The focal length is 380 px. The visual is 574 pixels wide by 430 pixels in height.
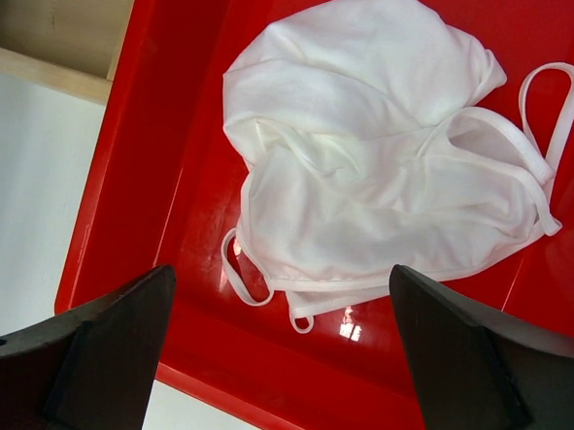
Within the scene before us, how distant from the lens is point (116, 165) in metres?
0.23

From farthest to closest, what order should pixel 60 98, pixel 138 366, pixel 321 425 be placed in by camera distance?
pixel 60 98 > pixel 321 425 > pixel 138 366

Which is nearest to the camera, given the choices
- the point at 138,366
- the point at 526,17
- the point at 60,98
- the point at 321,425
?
the point at 138,366

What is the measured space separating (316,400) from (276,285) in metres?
0.08

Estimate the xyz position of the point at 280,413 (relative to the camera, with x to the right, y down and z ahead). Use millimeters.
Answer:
(-4, 113, 212)

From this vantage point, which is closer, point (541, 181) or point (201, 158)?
point (541, 181)

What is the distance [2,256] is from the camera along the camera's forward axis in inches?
13.58

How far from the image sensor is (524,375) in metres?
0.07

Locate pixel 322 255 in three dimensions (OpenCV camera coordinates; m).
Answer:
(0.023, 0.026, 0.245)

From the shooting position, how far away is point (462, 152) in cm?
23.0

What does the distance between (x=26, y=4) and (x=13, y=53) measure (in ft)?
0.28

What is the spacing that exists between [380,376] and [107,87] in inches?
10.83

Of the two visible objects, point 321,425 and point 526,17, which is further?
point 526,17

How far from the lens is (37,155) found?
1.100ft

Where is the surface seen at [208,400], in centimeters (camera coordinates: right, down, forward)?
(-4.6, 10.9, 22.0)

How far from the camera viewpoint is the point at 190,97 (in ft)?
0.92

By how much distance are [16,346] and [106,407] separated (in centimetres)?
3.1

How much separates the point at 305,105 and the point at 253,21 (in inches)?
4.26

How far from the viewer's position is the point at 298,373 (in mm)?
252

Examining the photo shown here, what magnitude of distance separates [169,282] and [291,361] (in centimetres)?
15.1

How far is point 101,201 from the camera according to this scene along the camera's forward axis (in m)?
0.23

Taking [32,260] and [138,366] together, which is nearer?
[138,366]

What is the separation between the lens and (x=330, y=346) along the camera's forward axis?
274 mm
